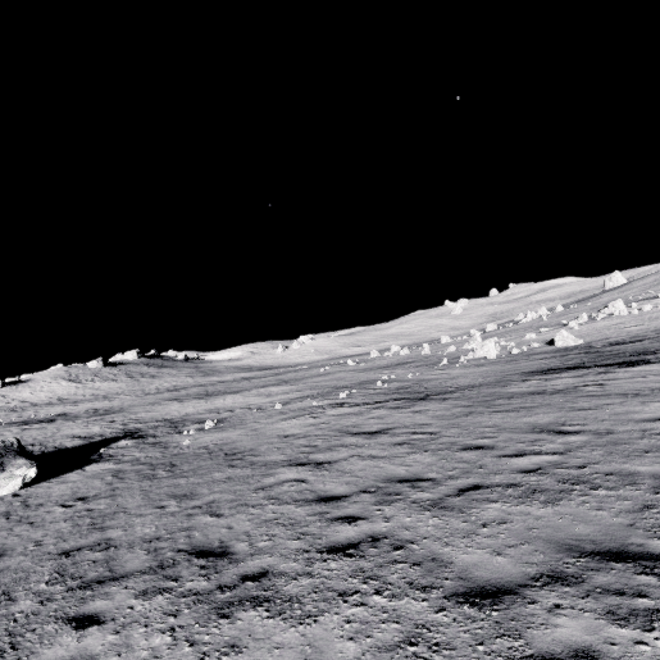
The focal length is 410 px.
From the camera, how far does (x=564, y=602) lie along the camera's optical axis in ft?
13.6

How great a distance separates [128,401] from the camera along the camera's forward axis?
155 ft

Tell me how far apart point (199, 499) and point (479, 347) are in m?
30.0

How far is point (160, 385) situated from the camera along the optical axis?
214 feet

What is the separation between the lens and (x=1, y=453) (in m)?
16.2

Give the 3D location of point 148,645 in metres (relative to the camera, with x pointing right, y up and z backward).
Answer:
(-2.13, -3.70, -4.45)

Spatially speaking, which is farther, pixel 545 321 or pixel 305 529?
pixel 545 321

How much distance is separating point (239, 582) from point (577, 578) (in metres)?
4.20

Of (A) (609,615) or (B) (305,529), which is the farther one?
(B) (305,529)

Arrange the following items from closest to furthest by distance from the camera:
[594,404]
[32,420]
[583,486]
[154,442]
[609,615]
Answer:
[609,615], [583,486], [594,404], [154,442], [32,420]

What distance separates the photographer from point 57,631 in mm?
5025

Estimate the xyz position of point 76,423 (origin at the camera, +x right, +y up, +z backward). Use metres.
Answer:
(-21.34, -8.00, -32.86)

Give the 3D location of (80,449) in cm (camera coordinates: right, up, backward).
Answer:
(-1373, -663, -2139)

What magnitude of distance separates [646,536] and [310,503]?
17.4 feet

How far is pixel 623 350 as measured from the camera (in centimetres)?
2350

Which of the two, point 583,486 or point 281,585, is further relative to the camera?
point 583,486

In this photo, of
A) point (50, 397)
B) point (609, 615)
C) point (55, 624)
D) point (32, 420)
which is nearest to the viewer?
point (609, 615)

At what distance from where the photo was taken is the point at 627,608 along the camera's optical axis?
13.0 feet

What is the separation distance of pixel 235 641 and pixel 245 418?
62.9 feet

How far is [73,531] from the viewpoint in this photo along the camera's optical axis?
29.6 ft

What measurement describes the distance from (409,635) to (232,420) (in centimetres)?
2028

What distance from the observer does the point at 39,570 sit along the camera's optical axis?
7.06 meters

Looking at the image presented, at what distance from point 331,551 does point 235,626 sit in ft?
5.91
